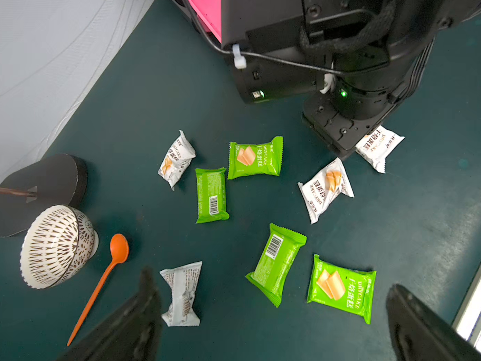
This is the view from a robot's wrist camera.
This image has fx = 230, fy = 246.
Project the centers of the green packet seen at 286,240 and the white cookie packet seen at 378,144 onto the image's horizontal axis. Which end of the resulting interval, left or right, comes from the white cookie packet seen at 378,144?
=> Right.
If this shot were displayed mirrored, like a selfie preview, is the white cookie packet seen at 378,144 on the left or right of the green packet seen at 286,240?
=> Left.
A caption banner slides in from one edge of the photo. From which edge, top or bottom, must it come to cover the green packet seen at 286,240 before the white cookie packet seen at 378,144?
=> Bottom.
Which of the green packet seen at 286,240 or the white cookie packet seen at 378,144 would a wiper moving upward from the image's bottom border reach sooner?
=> The green packet.
